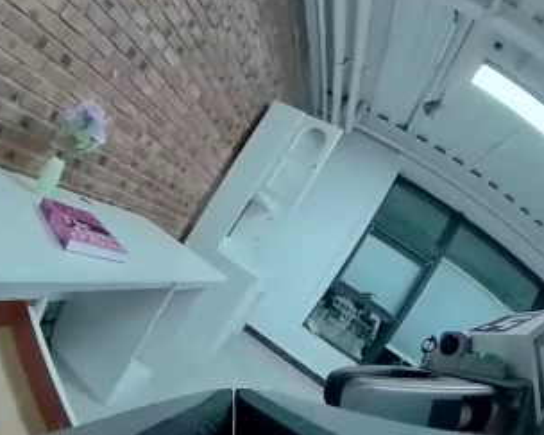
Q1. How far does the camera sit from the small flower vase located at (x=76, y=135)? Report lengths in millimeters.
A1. That's 701 millimeters.

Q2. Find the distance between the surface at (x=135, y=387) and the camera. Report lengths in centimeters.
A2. Its depth is about 113.8 centimeters.

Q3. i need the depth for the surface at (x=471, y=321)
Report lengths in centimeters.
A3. Depth: 303.0 centimeters.

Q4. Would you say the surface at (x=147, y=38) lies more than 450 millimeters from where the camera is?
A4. Yep.

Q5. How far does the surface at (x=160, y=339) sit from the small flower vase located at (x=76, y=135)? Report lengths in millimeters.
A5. Around 1072 millimeters, point to point.

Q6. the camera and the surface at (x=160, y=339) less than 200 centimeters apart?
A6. Yep.

